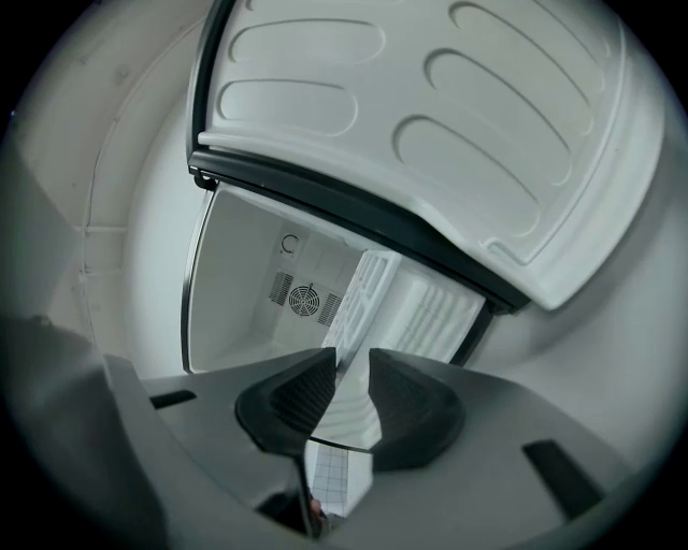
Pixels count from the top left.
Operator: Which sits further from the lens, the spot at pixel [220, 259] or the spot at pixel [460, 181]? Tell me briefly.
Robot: Looks like the spot at pixel [220, 259].
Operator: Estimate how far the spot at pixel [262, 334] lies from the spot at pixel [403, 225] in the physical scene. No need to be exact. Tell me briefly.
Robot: The distance is about 495 mm.
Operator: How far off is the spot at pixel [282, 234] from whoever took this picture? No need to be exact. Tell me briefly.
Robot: 397 mm from the camera.
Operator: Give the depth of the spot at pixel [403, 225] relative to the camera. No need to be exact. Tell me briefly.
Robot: The depth is 124 mm.
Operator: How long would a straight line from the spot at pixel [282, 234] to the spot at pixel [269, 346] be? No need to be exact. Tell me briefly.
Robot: Roughly 325 mm.
